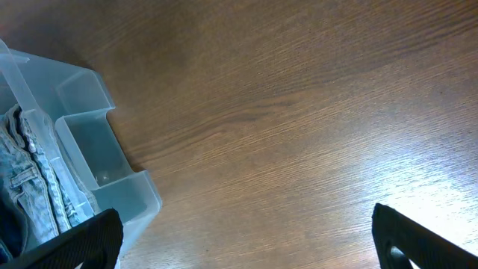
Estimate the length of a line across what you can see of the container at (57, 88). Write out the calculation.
Actual size ≈ 25.8 cm
Opposite edges: (15, 50), (150, 221)
Size in the image = √((150 − 15)² + (221 − 50)²) = 218 px
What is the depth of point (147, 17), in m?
0.332
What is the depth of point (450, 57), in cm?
26.9
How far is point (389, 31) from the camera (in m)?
0.277
